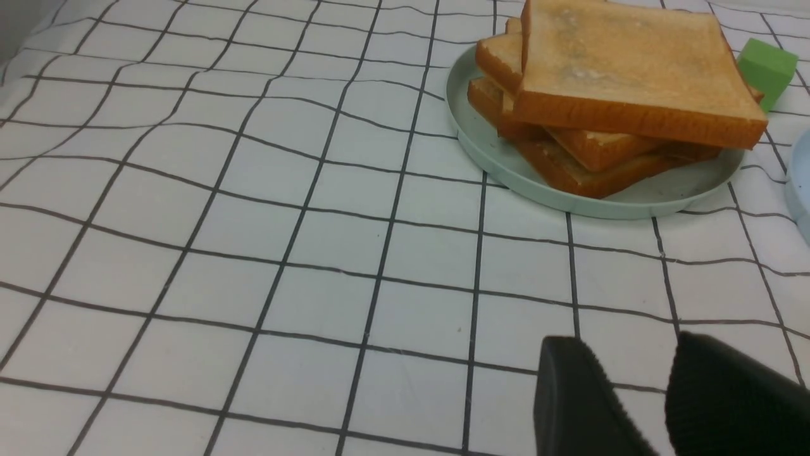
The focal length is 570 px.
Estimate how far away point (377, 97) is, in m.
0.375
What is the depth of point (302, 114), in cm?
35.4
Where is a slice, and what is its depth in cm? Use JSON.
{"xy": [631, 71], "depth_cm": 29.4}
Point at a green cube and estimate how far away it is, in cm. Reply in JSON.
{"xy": [766, 64], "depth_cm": 37.9}
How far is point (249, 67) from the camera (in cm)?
38.9
